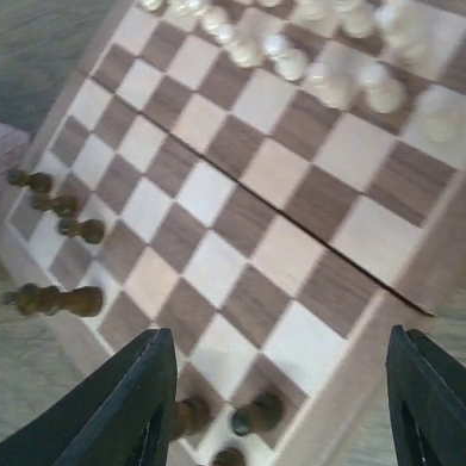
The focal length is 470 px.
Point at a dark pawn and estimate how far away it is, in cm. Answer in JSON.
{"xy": [260, 416], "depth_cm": 19.1}
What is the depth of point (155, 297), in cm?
25.4
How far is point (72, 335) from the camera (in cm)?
27.8
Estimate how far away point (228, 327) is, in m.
0.229
